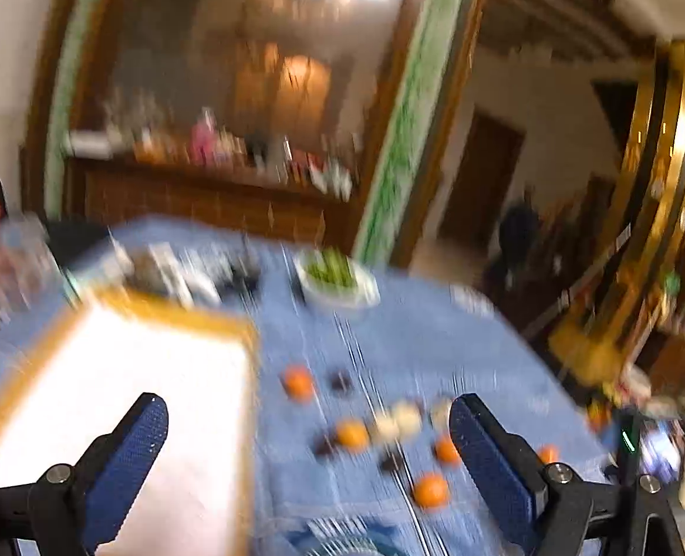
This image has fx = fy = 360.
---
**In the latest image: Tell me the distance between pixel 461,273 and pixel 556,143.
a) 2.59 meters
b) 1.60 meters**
a

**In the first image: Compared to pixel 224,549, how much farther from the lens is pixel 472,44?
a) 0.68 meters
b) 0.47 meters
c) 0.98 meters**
c

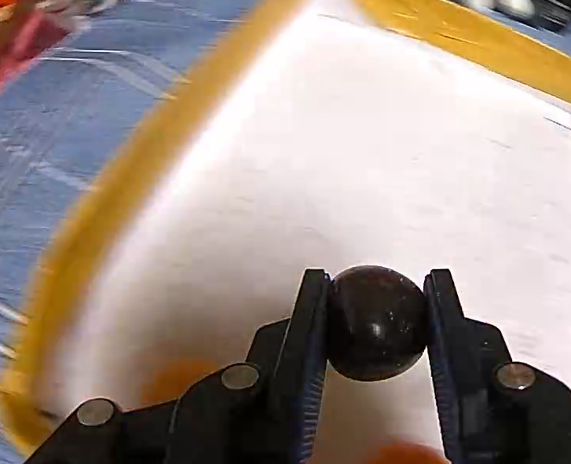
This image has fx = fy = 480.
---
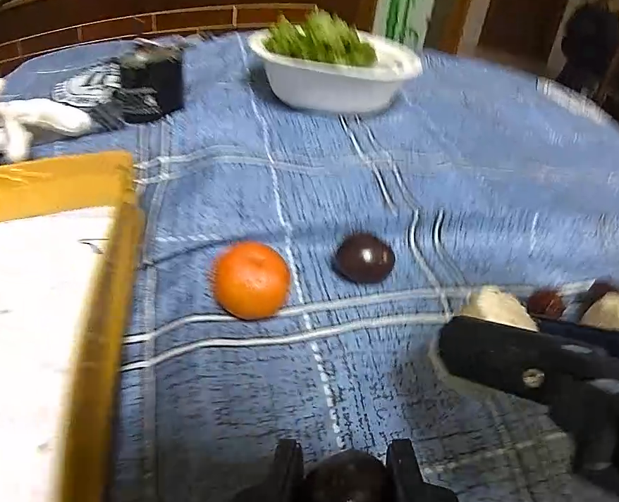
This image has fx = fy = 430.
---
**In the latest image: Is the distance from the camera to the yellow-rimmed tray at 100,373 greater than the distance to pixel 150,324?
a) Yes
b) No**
b

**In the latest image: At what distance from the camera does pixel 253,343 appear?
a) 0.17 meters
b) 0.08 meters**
a

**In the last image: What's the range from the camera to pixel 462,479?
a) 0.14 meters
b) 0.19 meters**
a

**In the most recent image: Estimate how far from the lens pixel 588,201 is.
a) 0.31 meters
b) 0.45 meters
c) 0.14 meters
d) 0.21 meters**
a

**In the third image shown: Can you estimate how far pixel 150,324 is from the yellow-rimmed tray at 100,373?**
0.05 meters

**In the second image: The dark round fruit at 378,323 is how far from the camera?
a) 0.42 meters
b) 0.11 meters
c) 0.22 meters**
b

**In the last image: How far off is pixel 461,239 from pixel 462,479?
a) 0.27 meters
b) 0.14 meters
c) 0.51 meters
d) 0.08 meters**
b

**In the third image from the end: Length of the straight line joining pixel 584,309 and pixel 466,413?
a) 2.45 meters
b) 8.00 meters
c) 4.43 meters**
a

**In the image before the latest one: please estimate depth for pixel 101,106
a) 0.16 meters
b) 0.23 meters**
b

